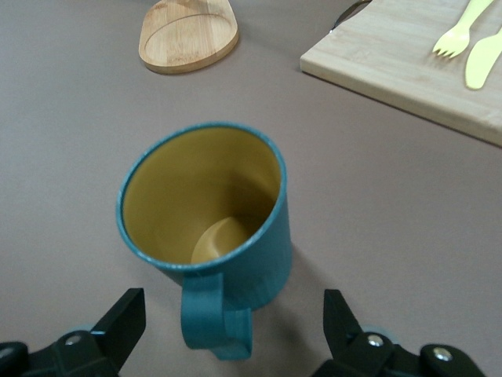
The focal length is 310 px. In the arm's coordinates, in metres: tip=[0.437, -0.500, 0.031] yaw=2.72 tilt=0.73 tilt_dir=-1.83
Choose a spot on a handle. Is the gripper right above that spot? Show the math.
Handle: pixel (215, 327)
Where the gripper would land: (234, 306)
Gap right in the image ≈ 0.001 m
Gap up in the image ≈ -0.018 m
Image right, in the arm's axes = (cos(yaw), sin(yaw)) = (cos(2.72), sin(2.72)) = (-0.912, 0.409)
Image up, in the arm's axes = (-sin(yaw), cos(yaw)) = (-0.409, -0.912)
Move = gap right × image right + gap up × image up = 0.001 × (-0.912, 0.409) + (-0.018) × (-0.409, -0.912) = (0.006, 0.017) m
New position = tip + move = (0.437, -0.500) + (0.006, 0.017) = (0.443, -0.483) m
Length of the move = √(0.006² + 0.017²) = 0.018 m
Lined up (within 0.02 m)? 0.018 < 0.02, so yes
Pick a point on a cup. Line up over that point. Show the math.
Cup: pixel (202, 202)
Where the gripper would land: (234, 306)
Gap right in the image ≈ -0.024 m
Gap up in the image ≈ 0.073 m
Image right, in the arm's axes = (cos(yaw), sin(yaw)) = (cos(2.72), sin(2.72)) = (-0.912, 0.409)
Image up, in the arm's axes = (-sin(yaw), cos(yaw)) = (-0.409, -0.912)
Move = gap right × image right + gap up × image up = -0.024 × (-0.912, 0.409) + 0.073 × (-0.409, -0.912) = (-0.008, -0.076) m
New position = tip + move = (0.437, -0.500) + (-0.008, -0.076) = (0.429, -0.576) m
Length of the move = √((-0.008)² + (-0.076)²) = 0.076 m
Lined up before the move (within 0.02 m)? 0.076 ≥ 0.02, so no
